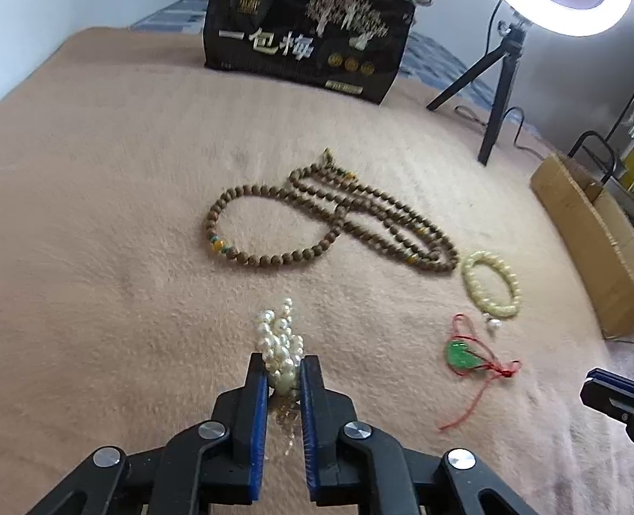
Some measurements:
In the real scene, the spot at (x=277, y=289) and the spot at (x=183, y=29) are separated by 24.6 inches, point to point.
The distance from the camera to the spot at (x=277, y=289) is 7.1 inches.
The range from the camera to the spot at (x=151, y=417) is 4.8 inches.
